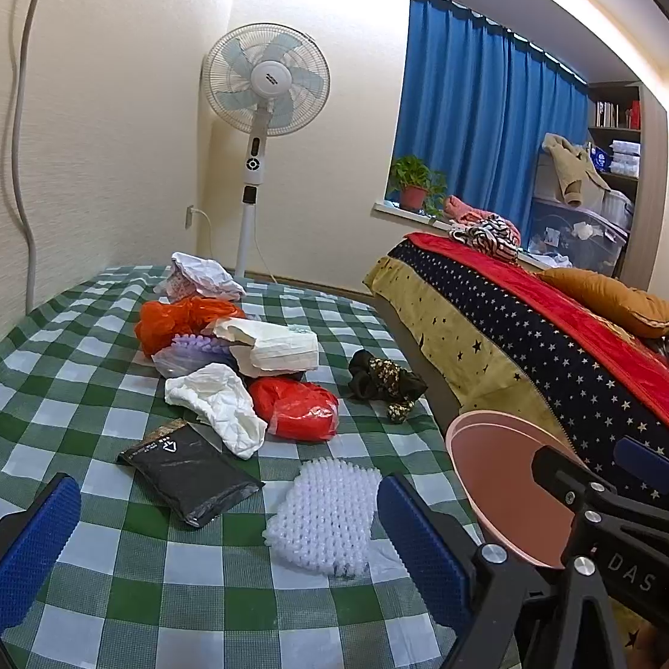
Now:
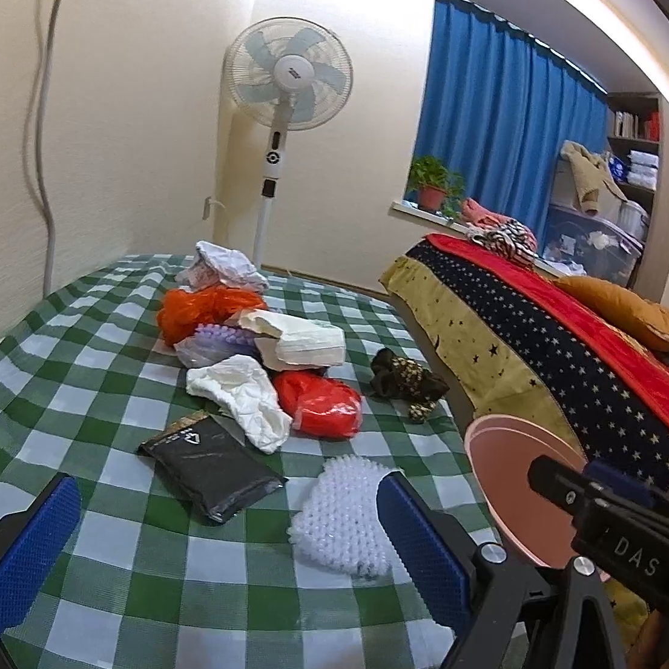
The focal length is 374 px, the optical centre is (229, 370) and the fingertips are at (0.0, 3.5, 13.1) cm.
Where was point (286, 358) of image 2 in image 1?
[261, 364]
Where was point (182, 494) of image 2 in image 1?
[161, 501]
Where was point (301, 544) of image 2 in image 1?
[276, 546]
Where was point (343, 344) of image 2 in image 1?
[318, 348]
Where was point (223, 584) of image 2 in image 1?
[201, 587]
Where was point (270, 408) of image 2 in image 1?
[246, 415]
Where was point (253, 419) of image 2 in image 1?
[230, 425]
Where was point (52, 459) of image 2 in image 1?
[36, 471]
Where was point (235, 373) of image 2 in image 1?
[211, 381]
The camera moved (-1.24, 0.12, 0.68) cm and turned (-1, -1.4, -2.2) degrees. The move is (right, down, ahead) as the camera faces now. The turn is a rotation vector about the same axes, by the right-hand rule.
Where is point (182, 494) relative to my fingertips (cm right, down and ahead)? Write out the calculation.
Same point in image 1: (161, 501)
Lens distortion: too large to triangulate
Estimated depth ≈ 22.7 cm
Right of the camera ≈ -3.0 cm
Down from the camera ≈ 7.9 cm
Offset = (right, down, depth) - fingertips = (-3.0, 7.9, 22.7) - (0.0, 3.5, 13.1) = (-3.0, 4.4, 9.6) cm
Between the fingers? no
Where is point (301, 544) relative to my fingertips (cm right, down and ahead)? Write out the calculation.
Same point in image 1: (276, 546)
Lens distortion: too large to triangulate
Estimated depth ≈ 19.1 cm
Right of the camera ≈ 4.0 cm
Down from the camera ≈ 9.8 cm
Offset = (right, down, depth) - fingertips = (4.0, 9.8, 19.1) - (0.0, 3.5, 13.1) = (4.0, 6.3, 6.0) cm
Between the fingers? no
